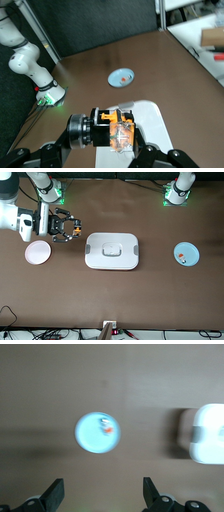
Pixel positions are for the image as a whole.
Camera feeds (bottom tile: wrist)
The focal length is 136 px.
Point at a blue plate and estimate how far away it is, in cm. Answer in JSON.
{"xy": [97, 432], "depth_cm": 61.4}
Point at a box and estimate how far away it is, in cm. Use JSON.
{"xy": [209, 433], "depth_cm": 51.3}
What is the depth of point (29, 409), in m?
0.565
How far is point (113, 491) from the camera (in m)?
0.680
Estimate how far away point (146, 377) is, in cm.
59.9
